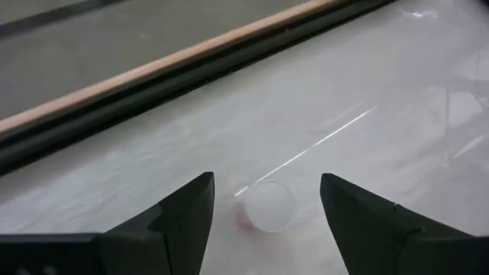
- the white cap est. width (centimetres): 3.8
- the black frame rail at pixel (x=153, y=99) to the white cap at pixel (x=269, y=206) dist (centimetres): 12.5
